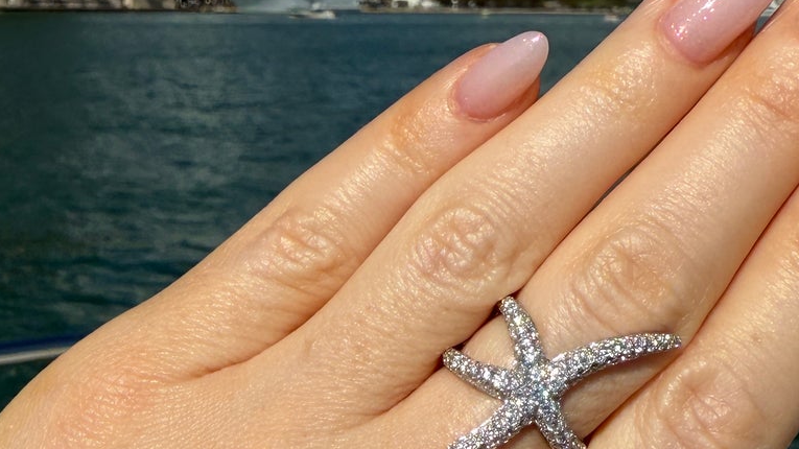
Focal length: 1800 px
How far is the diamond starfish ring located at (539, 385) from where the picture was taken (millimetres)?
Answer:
204mm.
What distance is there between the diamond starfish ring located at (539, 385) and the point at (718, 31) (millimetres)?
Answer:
49mm.
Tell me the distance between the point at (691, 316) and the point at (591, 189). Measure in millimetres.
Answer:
19mm.
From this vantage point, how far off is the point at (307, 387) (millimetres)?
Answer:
214mm.
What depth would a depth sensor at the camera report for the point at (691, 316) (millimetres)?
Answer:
212mm.
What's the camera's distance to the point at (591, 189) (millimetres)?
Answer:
216mm.
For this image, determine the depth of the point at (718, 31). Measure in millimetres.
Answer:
216mm.
